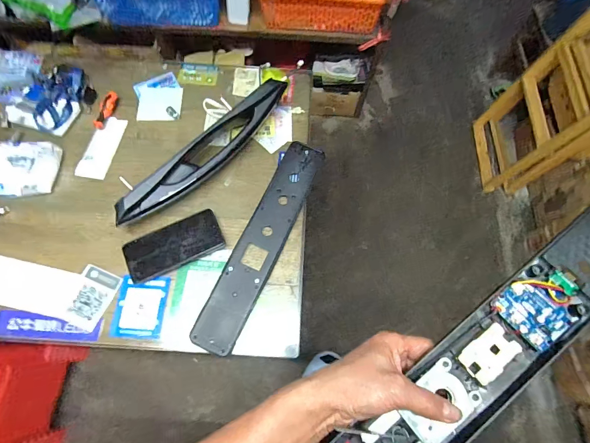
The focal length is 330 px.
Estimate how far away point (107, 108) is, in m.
0.65
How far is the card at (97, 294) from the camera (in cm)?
53.4
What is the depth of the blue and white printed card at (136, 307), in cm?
53.1
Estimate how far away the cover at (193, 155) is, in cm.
59.8
